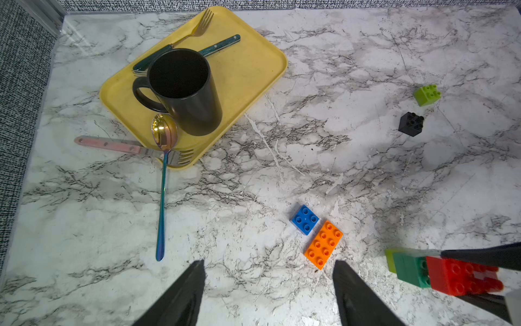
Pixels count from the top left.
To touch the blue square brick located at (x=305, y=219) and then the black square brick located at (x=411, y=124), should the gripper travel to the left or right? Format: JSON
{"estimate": "right"}
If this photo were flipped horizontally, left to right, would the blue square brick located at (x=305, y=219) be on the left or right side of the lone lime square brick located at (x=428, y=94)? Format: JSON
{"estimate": "right"}
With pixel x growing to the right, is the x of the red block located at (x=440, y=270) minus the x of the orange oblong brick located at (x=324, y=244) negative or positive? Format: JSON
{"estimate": "positive"}
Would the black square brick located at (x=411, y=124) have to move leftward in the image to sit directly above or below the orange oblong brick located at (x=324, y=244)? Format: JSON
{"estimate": "yes"}
